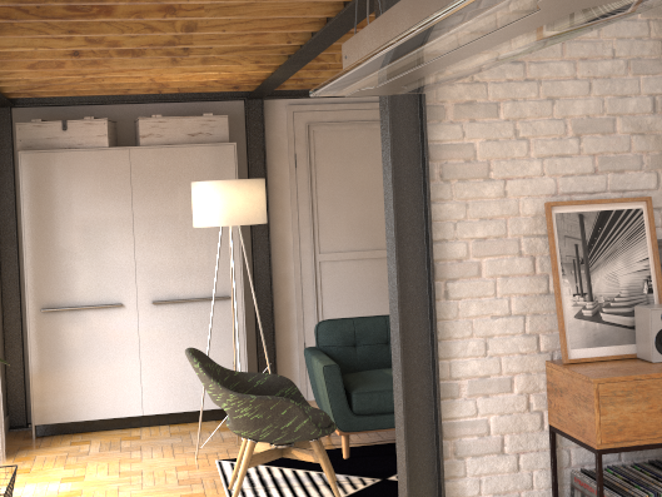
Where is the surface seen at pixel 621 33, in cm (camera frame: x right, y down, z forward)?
(108, -80, 406)

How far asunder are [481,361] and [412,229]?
0.55 metres

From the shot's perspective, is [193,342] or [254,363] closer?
[193,342]

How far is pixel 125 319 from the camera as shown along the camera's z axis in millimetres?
7893

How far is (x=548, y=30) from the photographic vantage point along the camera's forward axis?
1544 mm

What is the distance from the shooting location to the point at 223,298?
7.98 metres

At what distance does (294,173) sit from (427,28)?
717 cm

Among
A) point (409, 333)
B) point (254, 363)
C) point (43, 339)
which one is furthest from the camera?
point (254, 363)

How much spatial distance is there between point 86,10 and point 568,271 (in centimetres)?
224

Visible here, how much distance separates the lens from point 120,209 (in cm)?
786

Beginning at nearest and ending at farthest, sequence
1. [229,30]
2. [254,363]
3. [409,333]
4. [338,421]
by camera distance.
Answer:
[409,333] → [229,30] → [338,421] → [254,363]

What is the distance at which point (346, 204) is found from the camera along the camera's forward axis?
872 cm

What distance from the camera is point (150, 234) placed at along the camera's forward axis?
25.9ft

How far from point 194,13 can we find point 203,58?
5.77 feet

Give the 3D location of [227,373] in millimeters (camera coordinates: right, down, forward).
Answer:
(-570, 686, 6166)

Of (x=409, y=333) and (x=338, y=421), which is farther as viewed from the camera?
(x=338, y=421)

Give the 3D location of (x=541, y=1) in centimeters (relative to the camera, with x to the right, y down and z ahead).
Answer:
(25, -29, 128)

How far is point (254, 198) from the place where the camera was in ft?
22.3

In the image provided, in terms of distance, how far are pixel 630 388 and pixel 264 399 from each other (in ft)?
7.67

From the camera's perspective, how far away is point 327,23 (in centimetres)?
519

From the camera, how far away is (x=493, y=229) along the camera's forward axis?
4.01 meters

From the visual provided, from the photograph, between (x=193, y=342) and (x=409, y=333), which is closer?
(x=409, y=333)

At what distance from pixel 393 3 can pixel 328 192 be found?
15.9 feet
